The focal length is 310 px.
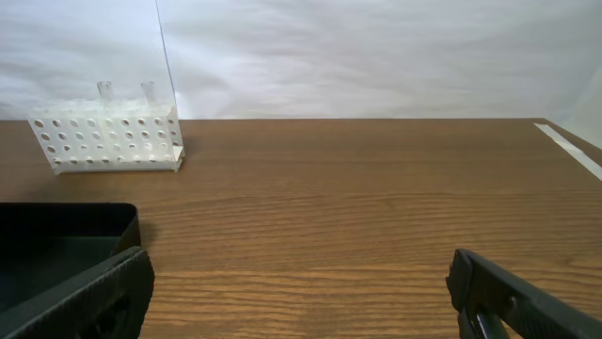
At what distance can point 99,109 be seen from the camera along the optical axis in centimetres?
42.0

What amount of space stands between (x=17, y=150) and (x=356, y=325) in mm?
590

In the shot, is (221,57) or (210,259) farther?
(221,57)

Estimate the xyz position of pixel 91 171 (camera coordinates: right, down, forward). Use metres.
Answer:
(-0.311, -0.001, 0.452)

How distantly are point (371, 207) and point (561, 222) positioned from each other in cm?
23.7

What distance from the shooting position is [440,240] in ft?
1.150

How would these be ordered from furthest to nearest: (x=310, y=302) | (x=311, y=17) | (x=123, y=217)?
(x=311, y=17) > (x=123, y=217) > (x=310, y=302)

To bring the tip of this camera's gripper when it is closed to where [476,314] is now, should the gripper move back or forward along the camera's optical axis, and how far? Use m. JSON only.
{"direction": "back", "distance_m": 0.018}

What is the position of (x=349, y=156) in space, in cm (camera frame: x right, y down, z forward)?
(7.9, -2.6, 50.7)

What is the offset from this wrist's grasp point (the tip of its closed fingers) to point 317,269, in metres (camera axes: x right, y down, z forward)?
(0.016, 0.070, 0.214)

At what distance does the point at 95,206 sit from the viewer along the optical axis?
31.9cm

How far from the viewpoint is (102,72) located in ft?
1.846

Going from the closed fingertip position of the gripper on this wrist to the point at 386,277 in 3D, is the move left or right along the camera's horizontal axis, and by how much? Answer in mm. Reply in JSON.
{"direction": "right", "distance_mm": 84}

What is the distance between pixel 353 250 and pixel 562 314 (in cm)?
28.1

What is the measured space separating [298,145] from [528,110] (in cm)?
51.7

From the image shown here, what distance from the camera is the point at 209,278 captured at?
0.984 ft

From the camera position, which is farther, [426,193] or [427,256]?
[426,193]

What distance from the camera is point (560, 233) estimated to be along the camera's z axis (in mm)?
366

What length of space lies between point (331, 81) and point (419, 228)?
1.134 feet

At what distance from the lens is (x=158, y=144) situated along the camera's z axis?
17.15 inches

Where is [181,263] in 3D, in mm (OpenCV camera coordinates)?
(-123, 93, 314)

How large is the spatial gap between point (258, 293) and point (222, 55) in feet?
1.439

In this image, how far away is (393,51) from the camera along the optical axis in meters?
0.574

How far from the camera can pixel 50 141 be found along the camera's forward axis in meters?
0.424

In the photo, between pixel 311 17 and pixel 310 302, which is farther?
pixel 311 17

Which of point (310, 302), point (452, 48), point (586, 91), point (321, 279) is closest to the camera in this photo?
point (310, 302)

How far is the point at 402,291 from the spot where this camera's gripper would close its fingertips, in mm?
233
